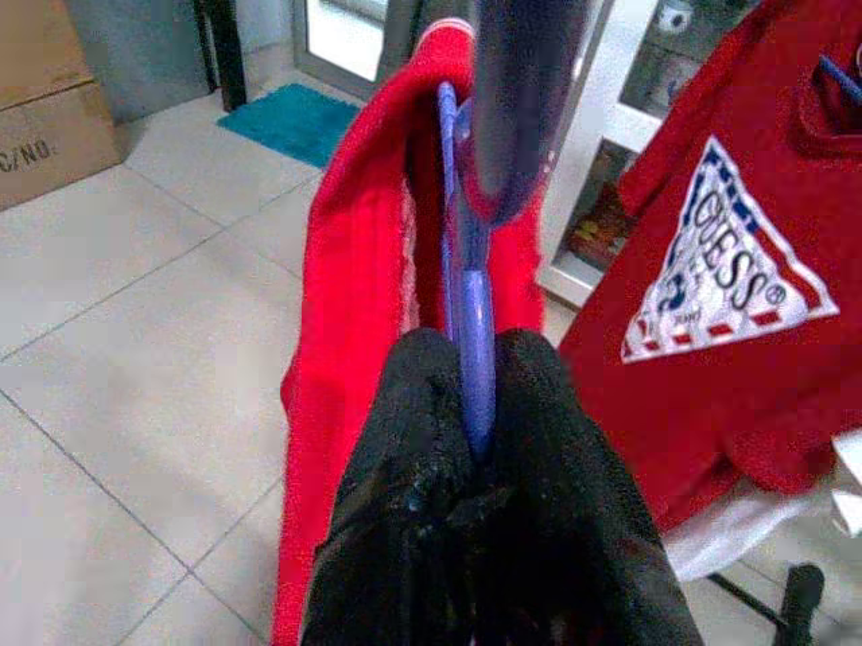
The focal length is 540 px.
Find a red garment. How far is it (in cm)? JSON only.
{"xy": [714, 349], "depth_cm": 48.7}
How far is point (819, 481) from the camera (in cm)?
39.9
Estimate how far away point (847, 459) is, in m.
0.349
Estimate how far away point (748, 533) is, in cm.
49.5
